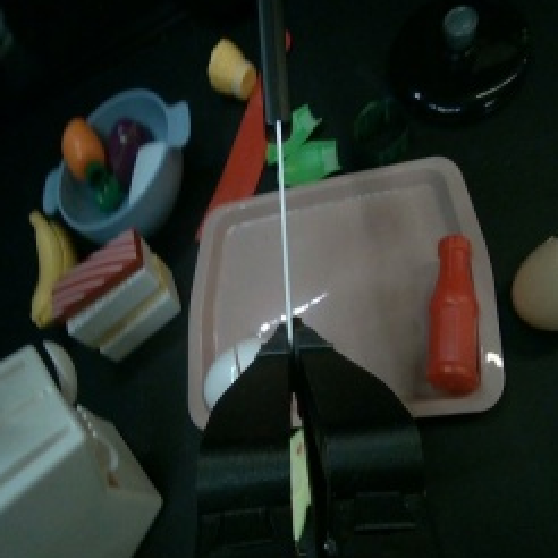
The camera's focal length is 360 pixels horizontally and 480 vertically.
### Find the depth of the point at column 513, row 341. I need it in mm.
243 millimeters.

### From the camera's point of view, is the point at column 516, row 105 or the point at column 400, row 377 farther away?
The point at column 516, row 105.

### camera to the red bottle at column 452, row 309 longer than camera to the point at column 361, row 307? Return a boolean.
False

